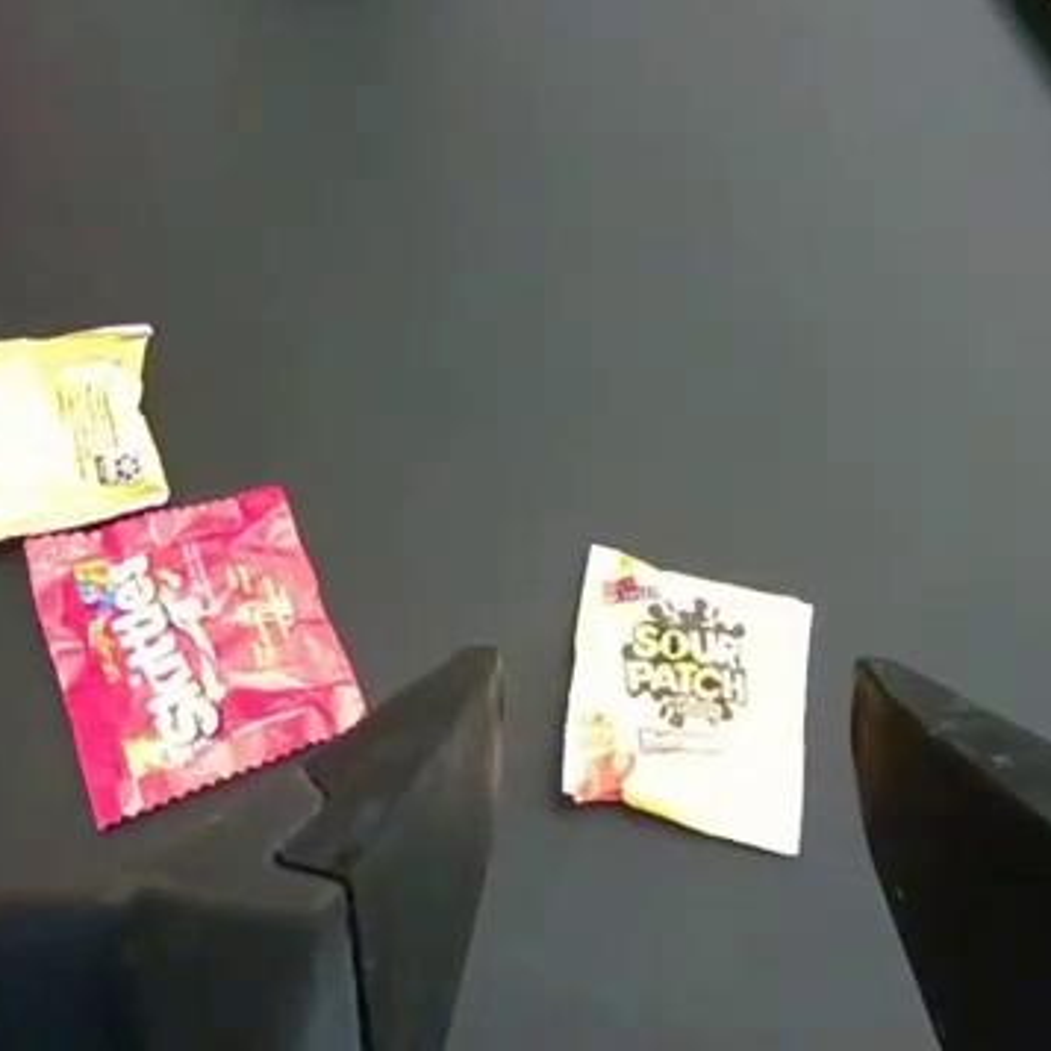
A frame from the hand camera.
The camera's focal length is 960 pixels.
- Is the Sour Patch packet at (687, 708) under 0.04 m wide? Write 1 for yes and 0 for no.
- 0
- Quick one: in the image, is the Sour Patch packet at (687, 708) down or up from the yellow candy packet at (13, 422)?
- down
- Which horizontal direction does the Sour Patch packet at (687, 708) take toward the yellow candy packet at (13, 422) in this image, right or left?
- left
